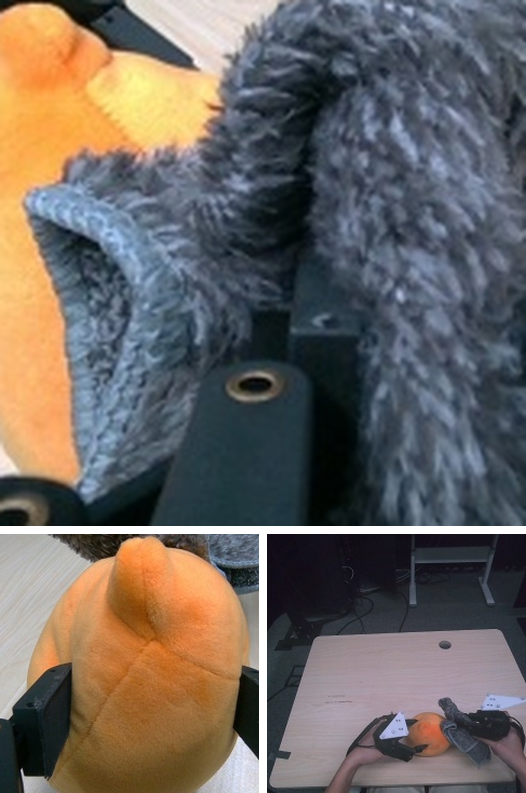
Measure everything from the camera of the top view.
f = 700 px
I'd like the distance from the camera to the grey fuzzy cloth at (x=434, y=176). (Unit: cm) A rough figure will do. About 7 centimetres
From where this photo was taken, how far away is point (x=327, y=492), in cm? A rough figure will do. About 8 centimetres
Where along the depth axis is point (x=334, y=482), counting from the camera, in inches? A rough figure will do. About 3 inches
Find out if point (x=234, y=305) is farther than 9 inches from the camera No
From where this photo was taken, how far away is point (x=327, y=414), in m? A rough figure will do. About 0.08 metres
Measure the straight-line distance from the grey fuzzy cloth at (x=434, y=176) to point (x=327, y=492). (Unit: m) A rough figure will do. About 0.04 metres
